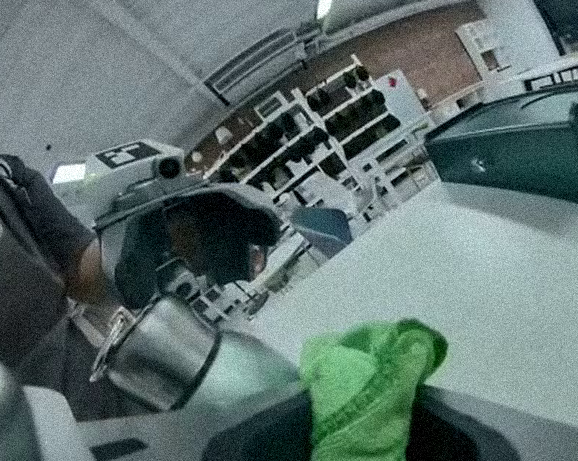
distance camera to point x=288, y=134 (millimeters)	3210
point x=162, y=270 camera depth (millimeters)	199
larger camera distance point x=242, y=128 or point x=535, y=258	point x=242, y=128
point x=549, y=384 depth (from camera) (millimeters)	40
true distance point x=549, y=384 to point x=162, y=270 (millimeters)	284
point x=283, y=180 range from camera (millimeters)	3313
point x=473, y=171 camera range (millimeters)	219
